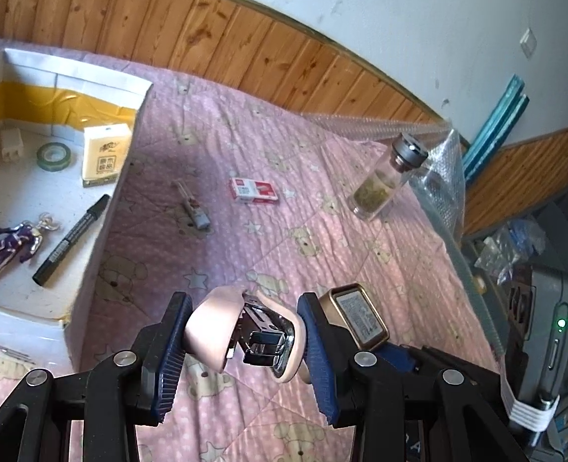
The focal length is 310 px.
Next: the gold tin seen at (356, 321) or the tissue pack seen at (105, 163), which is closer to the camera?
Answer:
the gold tin
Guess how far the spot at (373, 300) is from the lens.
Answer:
approx. 455 millimeters
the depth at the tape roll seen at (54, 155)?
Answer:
approx. 297 millimeters
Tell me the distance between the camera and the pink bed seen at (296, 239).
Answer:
approx. 456 millimeters
